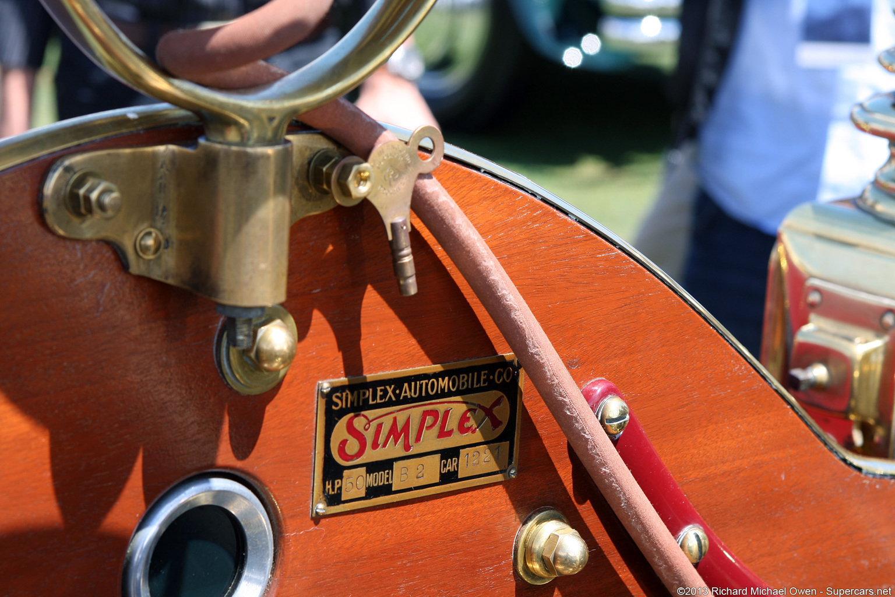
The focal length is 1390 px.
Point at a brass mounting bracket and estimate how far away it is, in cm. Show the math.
Location: (194, 210)
Opposite edges: (41, 200), (331, 207)
Apparent size = sqrt((331 - 41)**2 + (207 - 200)**2) = 290 px
Actual size ~ 11.3 cm
Depth = focal length * actual size / apparent size = 1390 * 11.3 / 290 = 54.2 cm
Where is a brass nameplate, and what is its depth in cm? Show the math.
Location: (416, 433)
Opposite edges: (314, 464), (520, 401)
Apparent size = sqrt((520 - 314)**2 + (464 - 401)**2) = 215 px
Actual size ~ 9.7 cm
Depth = focal length * actual size / apparent size = 1390 * 9.7 / 215 = 62.7 cm
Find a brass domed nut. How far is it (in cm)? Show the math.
Location: (259, 353)
Opposite edges: (227, 384), (292, 319)
Apparent size = sqrt((292 - 227)**2 + (384 - 319)**2) = 92 px
Actual size ~ 3.8 cm
Depth = focal length * actual size / apparent size = 1390 * 3.8 / 92 = 57.4 cm
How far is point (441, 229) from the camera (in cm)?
60.7
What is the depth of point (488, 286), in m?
0.611
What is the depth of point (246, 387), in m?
0.582
